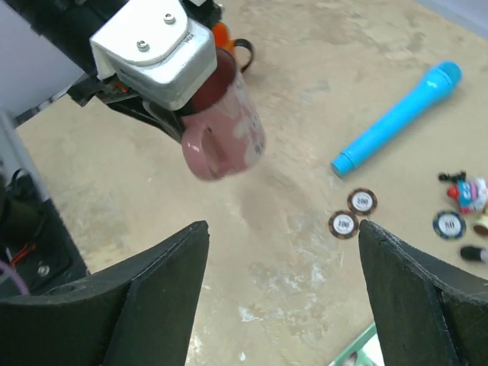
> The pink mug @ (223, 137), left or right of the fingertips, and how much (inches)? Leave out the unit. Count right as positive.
-2.2
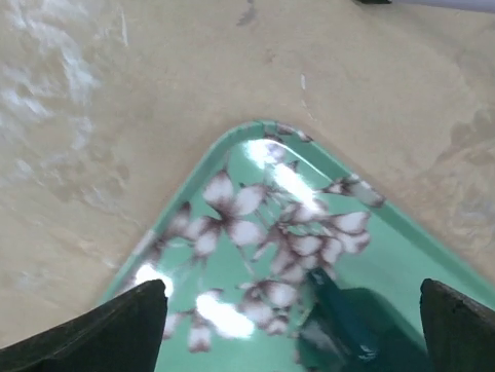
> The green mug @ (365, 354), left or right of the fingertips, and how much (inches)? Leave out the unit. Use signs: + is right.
1.7
